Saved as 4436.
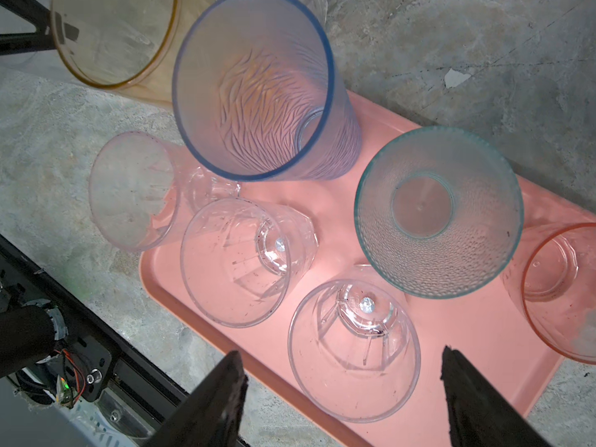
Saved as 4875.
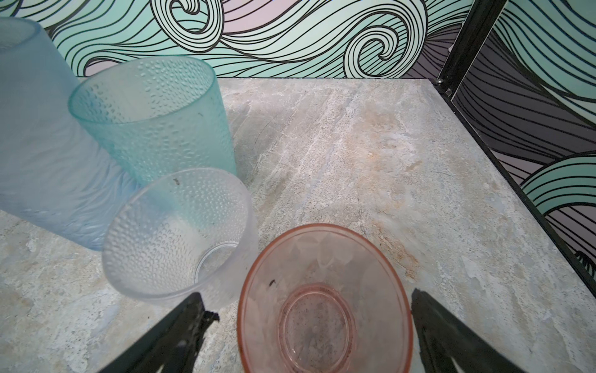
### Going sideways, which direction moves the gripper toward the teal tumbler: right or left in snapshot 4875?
left

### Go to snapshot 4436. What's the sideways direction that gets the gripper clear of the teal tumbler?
left

